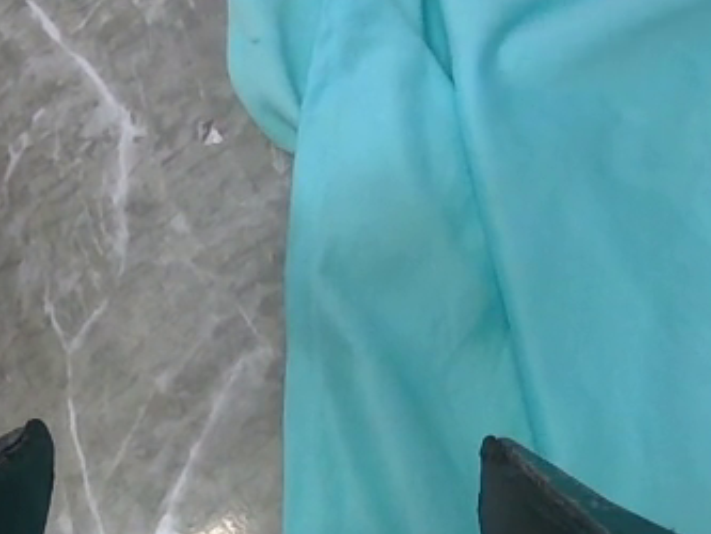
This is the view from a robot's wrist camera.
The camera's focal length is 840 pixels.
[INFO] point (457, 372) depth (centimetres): 36.0
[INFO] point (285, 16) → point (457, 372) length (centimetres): 18.4
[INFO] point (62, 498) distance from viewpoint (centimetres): 33.7
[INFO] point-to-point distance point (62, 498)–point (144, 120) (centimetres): 18.2
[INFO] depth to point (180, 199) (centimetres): 39.0
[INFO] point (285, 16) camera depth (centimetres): 40.2
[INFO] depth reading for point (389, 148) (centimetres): 38.5
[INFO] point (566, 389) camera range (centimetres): 35.8
